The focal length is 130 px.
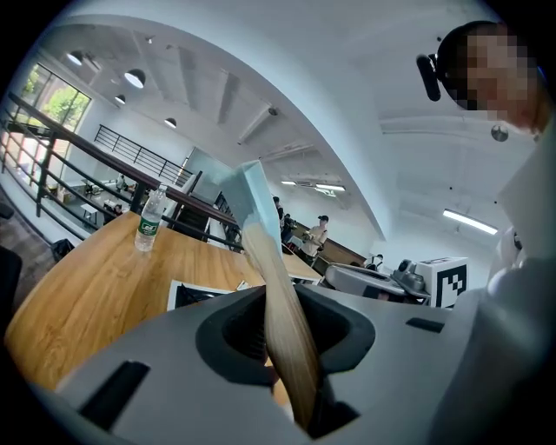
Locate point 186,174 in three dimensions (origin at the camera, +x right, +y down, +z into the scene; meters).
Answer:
(-4.175, -2.136, 5.028)

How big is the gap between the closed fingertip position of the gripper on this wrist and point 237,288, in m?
0.63

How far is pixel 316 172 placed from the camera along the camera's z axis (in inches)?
186.50

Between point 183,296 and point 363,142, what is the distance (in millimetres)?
2429

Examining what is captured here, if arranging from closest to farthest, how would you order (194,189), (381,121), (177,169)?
1. (381,121)
2. (177,169)
3. (194,189)

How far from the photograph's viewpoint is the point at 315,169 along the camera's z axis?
14.955ft

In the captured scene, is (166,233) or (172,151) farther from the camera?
(172,151)

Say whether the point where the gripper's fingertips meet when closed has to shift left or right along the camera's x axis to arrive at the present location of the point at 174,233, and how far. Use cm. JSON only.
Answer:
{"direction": "left", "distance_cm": 70.2}

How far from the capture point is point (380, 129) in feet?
5.28

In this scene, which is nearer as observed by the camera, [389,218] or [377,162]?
[377,162]

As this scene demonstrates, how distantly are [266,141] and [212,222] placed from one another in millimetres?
3641

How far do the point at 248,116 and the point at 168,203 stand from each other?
3.73 m

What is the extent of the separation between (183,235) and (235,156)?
5.95 meters

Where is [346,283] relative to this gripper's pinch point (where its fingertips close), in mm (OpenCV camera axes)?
(76, 25, 35)

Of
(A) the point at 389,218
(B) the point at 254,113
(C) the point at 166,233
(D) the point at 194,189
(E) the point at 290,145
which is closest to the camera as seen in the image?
(C) the point at 166,233

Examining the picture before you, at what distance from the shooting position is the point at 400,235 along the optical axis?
2923 millimetres

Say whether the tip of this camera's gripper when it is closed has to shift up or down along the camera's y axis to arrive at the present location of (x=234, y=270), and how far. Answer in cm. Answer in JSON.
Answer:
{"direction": "down", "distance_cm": 26.1}

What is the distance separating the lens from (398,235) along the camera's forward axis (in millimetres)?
2967

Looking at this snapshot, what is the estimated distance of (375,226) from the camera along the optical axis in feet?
8.54

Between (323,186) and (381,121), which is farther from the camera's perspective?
(323,186)

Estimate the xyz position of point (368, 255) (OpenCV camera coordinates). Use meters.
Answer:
(2.669, 1.027, 3.382)

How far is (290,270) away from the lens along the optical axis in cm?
139.9

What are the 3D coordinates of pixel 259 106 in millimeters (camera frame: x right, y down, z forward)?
(-544, -3224, 2957)

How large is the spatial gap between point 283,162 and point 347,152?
435.7cm

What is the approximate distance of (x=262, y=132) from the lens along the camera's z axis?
414.3 cm

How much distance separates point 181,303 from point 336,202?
212.88 inches

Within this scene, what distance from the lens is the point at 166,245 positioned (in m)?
0.58
